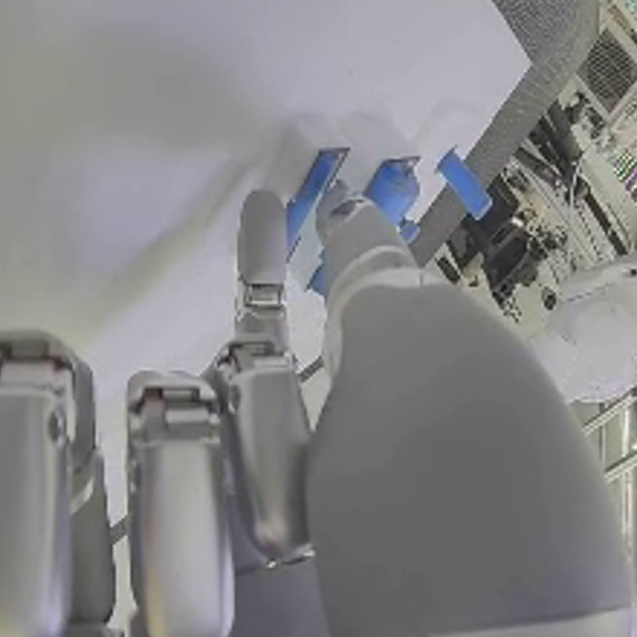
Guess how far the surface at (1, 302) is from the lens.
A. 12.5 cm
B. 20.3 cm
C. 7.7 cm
C
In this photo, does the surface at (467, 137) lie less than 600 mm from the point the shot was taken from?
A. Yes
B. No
A
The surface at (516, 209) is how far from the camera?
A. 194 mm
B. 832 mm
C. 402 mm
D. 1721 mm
D
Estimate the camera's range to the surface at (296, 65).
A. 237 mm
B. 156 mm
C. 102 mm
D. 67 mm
C
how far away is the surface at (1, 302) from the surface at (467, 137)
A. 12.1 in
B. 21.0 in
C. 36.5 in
A
